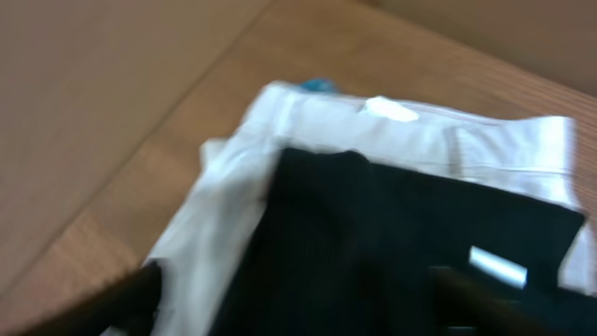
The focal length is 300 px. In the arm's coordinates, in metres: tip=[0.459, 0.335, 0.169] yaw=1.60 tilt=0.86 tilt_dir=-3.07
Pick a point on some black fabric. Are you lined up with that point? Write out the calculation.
Black fabric: at (366, 222)
Going straight down, the gripper lands at: (302, 283)
Offset right in the picture ≈ 0.032 m
Offset up in the picture ≈ 0.029 m
Picture right, in the arm's axes = (cos(yaw), sin(yaw)) = (cos(1.60), sin(1.60)) = (-0.029, 1.000)
Picture up, in the arm's axes = (-sin(yaw), cos(yaw)) = (-1.000, -0.029)
Move = offset right × picture right + offset up × picture up = 0.032 × (-0.029, 1.000) + 0.029 × (-1.000, -0.029) = (-0.030, 0.031) m
Goal = tip + move = (0.459, 0.335) + (-0.030, 0.031) = (0.429, 0.366) m
Length of the move = √((-0.030)² + 0.031²) = 0.043 m
Lined up (within 0.02 m)? 0.043 ≥ 0.02, so no
